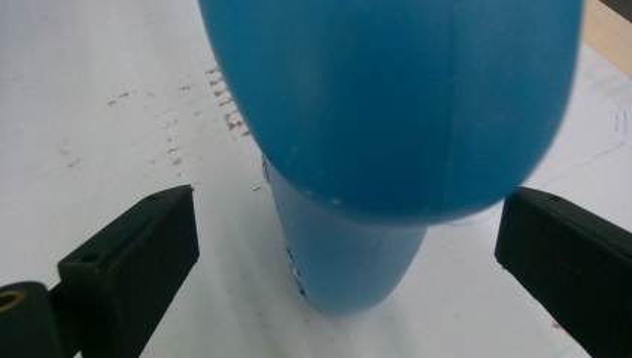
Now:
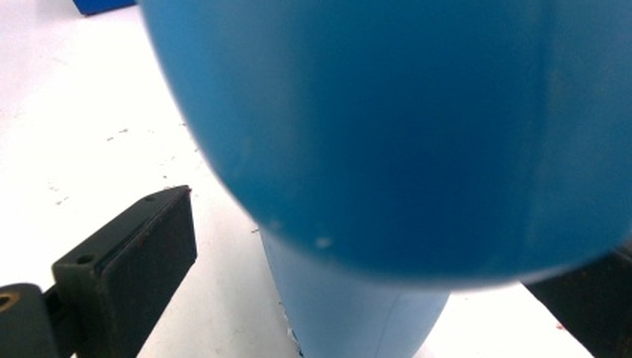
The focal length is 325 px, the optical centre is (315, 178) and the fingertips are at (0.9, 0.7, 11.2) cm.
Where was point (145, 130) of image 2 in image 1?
[146, 94]
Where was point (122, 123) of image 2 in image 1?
[122, 86]
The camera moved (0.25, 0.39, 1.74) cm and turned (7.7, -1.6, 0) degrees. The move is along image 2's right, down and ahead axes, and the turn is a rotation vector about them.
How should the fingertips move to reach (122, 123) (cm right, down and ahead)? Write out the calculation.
Same point in image 1: (122, 86)
Lens distortion: small
Without the rotation = (122, 86) rotated by (-7.7, 1.6, 0) degrees = (139, 133)
Parallax in x = 139 − 122 = 17 px
Pixels from centre = 139 − 315 = -176 px
Depth = (focal length × move right − pixels from centre × move ahead) ÷ parallax = (325 × 0.25 − (-176) × 1.74) ÷ 17 = (81.25 − (-306.24)) ÷ 17 = 387.49 ÷ 17 = 22.8 cm
Right of the camera = (x − centre x) × depth ÷ focal length = (122 − 315) × 22.8 ÷ 325 = -13.5 cm
Down from the camera = (y − centre y) × depth ÷ focal length = (123 − 178) × 22.8 ÷ 325 = -3.9 cm
From the fingertips = (right, down, depth) − fingertips = (-13.5, -3.9, 22.8) − (0.9, 0.7, 11.2) = (-14.4, -4.6, 11.6) cm
Would closing now pinch that exact spot? no
